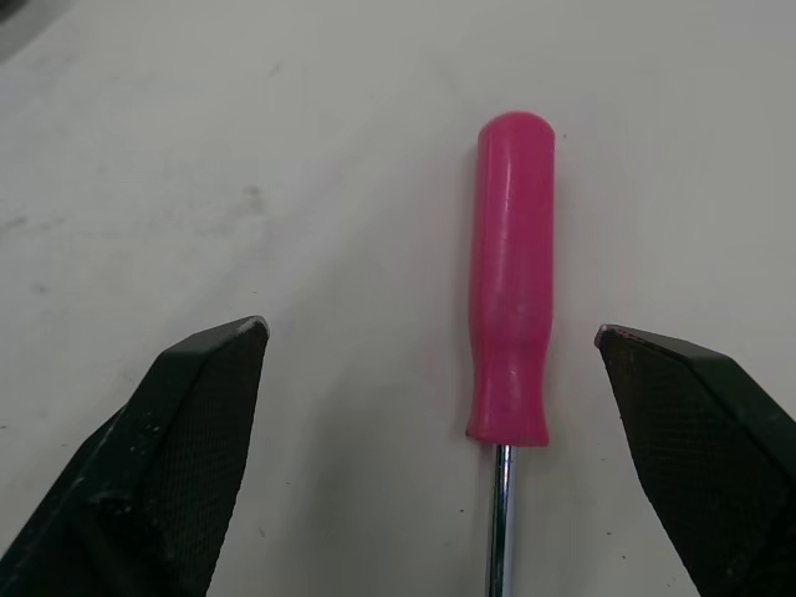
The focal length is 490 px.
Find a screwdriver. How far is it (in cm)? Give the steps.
Location: (513, 223)
Edges: (472, 353), (545, 355)
Size in the image = sqrt((545 - 472)^2 + (355 - 353)^2) = 73 px
Physical size: about 1.7 cm
Depth = focal length * physical size / size in the image = 490 * 1.7 / 73 = 11.4 cm
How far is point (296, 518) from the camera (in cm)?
10.8
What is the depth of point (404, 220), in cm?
13.7
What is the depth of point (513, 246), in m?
0.119
